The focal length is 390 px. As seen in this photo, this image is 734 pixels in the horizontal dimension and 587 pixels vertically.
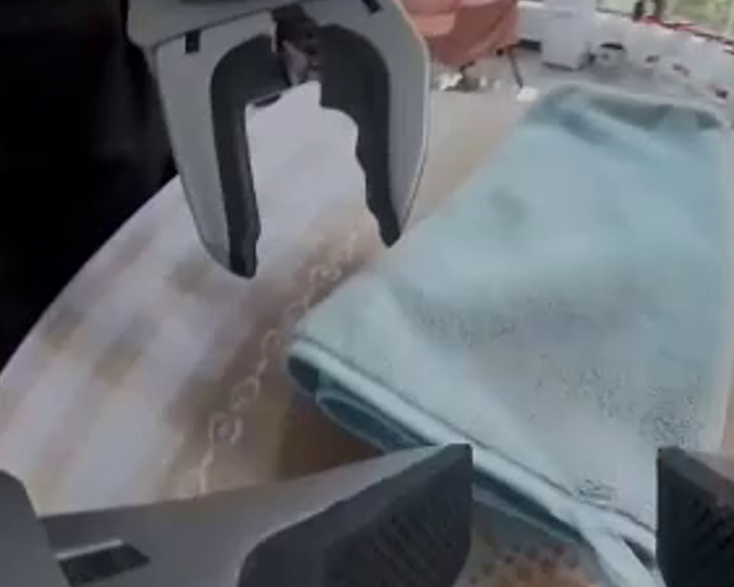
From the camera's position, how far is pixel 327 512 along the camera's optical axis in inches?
3.29

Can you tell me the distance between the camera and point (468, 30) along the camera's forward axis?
6.582 feet

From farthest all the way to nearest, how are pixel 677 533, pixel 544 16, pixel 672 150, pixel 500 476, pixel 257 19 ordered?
pixel 544 16 → pixel 672 150 → pixel 257 19 → pixel 500 476 → pixel 677 533

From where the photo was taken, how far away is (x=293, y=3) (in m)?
0.149

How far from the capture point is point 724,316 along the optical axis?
0.464ft

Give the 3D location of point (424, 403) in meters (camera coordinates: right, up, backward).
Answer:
(0.019, -0.040, -0.145)

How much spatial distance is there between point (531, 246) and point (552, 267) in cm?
2.0

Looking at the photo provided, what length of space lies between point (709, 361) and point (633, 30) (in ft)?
10.088

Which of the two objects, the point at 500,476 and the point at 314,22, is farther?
the point at 314,22

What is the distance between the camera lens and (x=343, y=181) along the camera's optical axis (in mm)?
315

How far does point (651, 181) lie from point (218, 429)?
0.288m

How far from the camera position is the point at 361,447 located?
0.175 meters

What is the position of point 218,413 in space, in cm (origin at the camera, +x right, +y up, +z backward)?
(-7.4, -5.7, -20.5)

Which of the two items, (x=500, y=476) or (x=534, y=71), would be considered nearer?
(x=500, y=476)

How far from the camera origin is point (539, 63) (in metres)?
2.561

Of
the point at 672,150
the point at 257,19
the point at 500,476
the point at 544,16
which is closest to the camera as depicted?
the point at 500,476

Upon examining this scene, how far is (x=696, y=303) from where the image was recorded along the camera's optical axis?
15.1cm

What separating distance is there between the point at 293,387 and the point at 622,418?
0.497ft

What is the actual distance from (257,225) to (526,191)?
158mm

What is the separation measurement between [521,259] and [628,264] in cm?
5.8

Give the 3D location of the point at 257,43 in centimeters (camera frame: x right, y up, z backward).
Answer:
(-5.1, 9.6, -15.2)

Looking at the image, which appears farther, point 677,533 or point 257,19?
point 257,19

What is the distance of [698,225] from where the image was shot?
0.173 m
